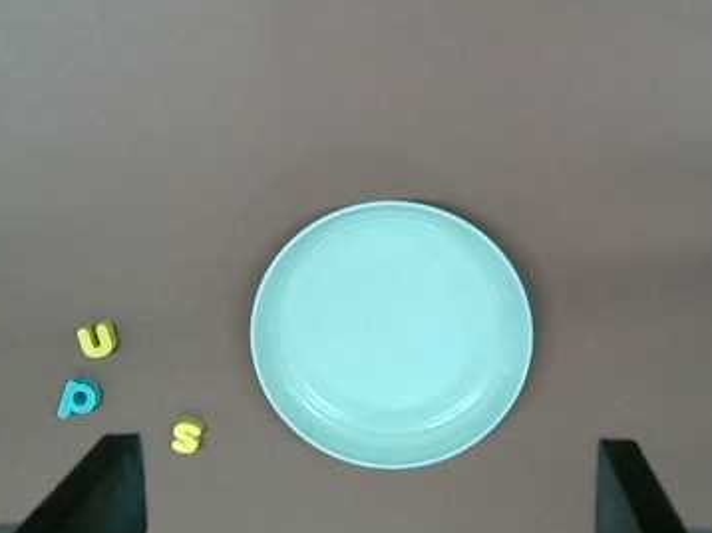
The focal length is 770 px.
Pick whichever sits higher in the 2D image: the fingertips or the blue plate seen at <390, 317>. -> the blue plate seen at <390, 317>
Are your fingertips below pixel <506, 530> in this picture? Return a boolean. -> false
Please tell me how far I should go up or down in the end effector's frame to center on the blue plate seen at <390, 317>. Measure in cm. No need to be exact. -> down 9 cm
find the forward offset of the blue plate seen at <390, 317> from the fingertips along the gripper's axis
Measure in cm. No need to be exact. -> about 39 cm
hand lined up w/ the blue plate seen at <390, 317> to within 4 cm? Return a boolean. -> false
